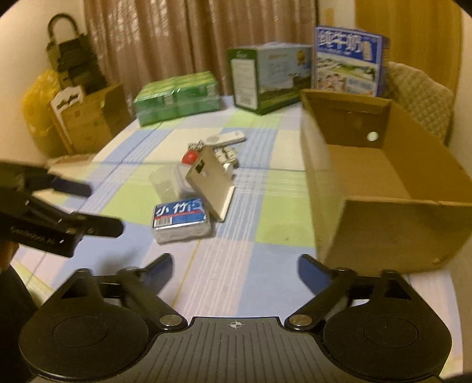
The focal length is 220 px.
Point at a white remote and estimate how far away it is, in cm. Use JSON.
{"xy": [227, 138], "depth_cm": 48.7}
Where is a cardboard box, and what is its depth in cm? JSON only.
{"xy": [269, 75], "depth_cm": 53.5}
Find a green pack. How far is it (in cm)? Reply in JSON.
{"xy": [173, 97], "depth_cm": 59.3}
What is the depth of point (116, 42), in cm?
126.8
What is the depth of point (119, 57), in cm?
136.4
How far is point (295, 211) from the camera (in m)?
0.328
